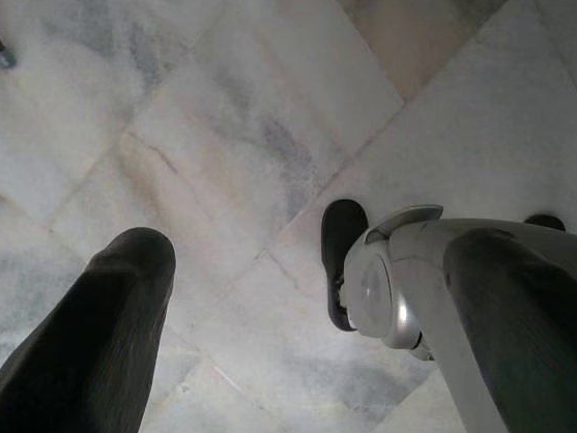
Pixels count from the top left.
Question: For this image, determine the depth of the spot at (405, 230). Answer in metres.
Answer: Around 0.250 metres.

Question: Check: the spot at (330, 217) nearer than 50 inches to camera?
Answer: yes

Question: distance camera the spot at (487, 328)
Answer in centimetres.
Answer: 8.3 centimetres.

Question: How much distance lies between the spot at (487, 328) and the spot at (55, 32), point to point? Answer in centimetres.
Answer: Best guess: 66.5 centimetres.

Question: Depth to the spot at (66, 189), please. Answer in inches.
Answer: I'd estimate 23.2 inches.

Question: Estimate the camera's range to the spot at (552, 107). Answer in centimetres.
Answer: About 57.2 centimetres from the camera.

